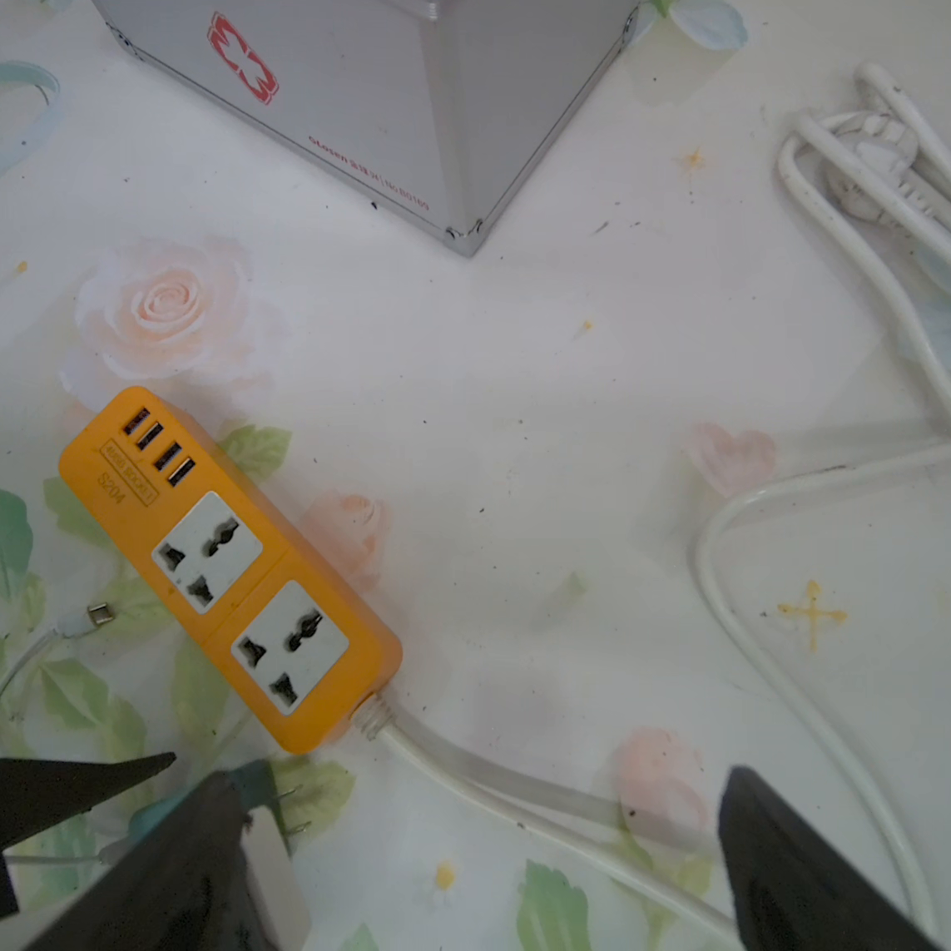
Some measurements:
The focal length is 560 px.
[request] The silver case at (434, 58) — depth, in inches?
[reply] 7.4 in
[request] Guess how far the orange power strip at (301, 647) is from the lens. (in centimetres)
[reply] 20.9 cm
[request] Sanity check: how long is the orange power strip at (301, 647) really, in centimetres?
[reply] 15.9 cm
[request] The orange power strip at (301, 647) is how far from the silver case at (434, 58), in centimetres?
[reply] 19.9 cm
